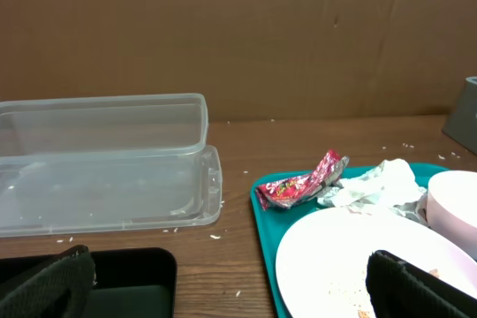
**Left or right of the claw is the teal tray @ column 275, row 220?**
right

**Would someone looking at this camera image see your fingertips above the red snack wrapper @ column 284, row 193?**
no

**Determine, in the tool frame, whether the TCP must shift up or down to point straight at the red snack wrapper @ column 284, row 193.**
down

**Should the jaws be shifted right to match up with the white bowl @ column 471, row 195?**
yes

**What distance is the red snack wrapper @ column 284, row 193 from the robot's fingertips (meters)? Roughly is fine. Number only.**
0.28

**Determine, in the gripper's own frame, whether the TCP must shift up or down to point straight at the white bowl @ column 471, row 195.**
down

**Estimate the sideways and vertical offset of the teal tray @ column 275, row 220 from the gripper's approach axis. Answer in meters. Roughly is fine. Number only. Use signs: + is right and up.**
[0.05, -0.15]

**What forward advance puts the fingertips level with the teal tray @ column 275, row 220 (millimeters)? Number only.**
209

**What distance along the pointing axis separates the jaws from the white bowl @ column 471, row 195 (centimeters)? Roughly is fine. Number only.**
22

